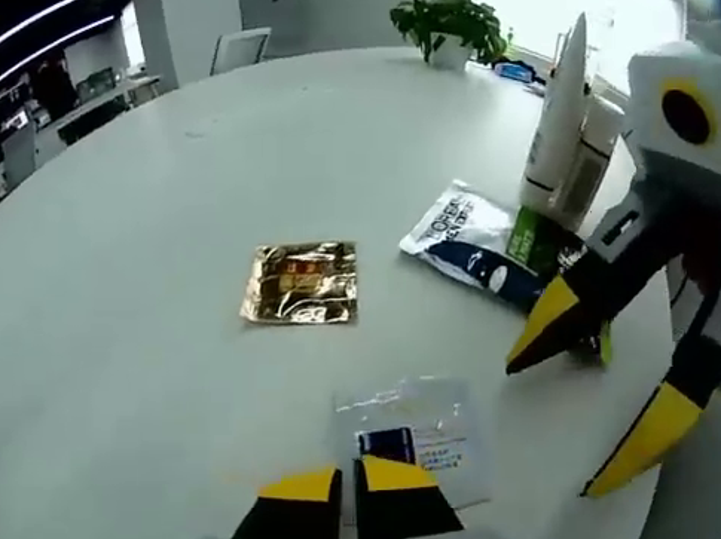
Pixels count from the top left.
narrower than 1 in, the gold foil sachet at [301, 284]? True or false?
False
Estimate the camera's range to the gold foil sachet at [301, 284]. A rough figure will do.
It's roughly 0.18 m from the lens.
